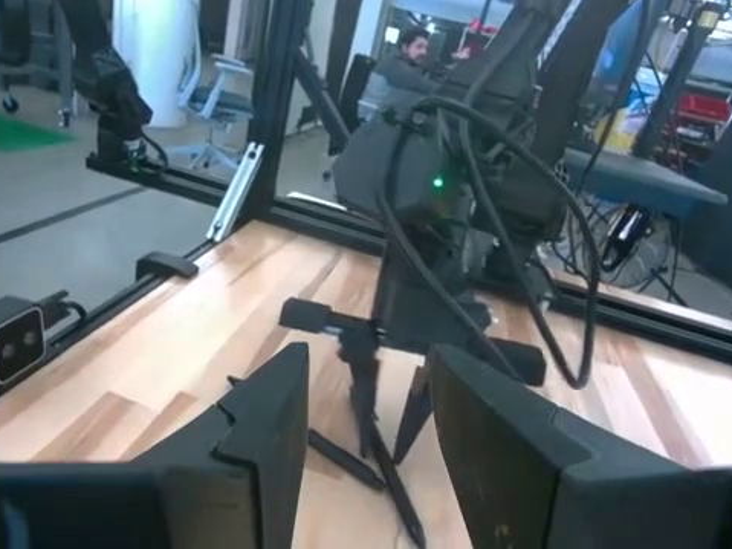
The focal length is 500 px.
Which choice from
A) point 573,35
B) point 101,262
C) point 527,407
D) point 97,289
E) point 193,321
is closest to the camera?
point 527,407

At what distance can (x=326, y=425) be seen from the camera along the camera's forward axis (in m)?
0.37

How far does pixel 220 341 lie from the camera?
1.420 ft

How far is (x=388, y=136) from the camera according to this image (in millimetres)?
301

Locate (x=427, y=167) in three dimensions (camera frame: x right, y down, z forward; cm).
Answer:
(3.5, -6.2, 29.0)

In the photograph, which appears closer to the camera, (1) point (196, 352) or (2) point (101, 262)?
(1) point (196, 352)

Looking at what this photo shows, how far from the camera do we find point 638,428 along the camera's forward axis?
0.48 metres

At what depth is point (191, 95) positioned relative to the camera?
3.68m

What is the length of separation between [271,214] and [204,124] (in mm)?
3474

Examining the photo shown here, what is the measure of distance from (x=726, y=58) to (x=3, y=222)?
525.7 centimetres

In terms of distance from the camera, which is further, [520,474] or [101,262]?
[101,262]

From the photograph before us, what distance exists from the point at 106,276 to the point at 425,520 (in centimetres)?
214.4

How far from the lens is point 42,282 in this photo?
6.308ft

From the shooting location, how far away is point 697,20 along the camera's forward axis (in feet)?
4.40

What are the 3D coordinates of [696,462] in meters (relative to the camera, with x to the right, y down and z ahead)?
(0.289, 0.165, 0.457)

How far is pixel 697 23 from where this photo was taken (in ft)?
4.42

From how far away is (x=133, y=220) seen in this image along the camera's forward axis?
267.4 cm

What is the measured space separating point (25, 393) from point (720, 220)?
4735 millimetres

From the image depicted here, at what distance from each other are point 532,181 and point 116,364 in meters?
0.50

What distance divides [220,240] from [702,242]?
4.47 m

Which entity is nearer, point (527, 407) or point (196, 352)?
point (527, 407)

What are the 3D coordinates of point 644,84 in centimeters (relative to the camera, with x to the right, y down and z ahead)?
(71.6, -49.1, 134.1)

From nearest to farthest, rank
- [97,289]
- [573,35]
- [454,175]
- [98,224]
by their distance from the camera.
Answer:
[454,175]
[573,35]
[97,289]
[98,224]
